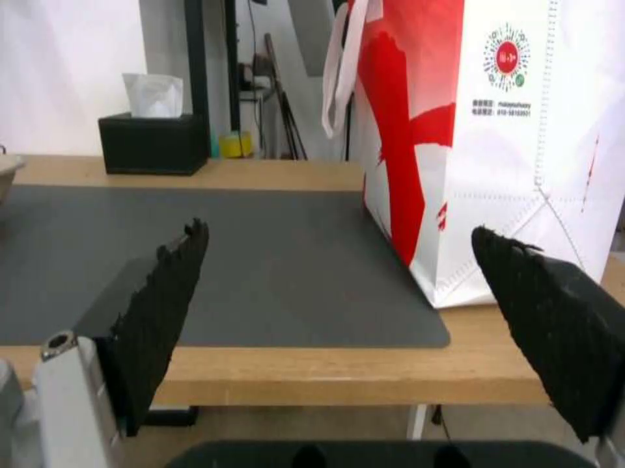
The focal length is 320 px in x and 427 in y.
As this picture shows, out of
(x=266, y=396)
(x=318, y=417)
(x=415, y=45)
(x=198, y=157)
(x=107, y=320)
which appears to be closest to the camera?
(x=107, y=320)

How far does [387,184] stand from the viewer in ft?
1.230

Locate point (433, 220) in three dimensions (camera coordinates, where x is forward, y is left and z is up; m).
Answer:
(0.326, -0.123, 0.011)

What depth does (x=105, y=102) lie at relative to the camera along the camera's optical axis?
0.831 meters

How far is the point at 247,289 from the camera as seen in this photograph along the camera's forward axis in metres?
0.370

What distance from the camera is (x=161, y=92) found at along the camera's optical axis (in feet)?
2.390

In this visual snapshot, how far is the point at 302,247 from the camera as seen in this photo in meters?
0.455

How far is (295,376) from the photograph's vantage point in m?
0.272

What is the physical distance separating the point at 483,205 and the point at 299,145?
264.7 cm

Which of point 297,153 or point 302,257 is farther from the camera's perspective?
point 297,153

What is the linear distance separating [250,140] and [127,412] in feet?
3.633

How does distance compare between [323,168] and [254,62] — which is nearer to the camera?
[323,168]

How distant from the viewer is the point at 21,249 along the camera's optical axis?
429 millimetres

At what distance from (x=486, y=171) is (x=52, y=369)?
339 millimetres

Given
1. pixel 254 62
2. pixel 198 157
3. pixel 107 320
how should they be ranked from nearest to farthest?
pixel 107 320
pixel 198 157
pixel 254 62

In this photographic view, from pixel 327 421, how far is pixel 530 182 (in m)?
1.066

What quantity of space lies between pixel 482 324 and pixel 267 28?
282.8 centimetres

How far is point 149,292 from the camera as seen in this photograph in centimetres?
8.3

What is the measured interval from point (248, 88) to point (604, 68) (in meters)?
2.010

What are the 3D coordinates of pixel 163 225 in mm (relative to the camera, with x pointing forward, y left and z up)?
(500, 239, 11)

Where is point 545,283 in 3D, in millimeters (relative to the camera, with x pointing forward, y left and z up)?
(87, -64, -10)

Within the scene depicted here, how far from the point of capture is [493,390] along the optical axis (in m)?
0.279

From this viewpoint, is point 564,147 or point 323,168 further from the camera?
point 323,168
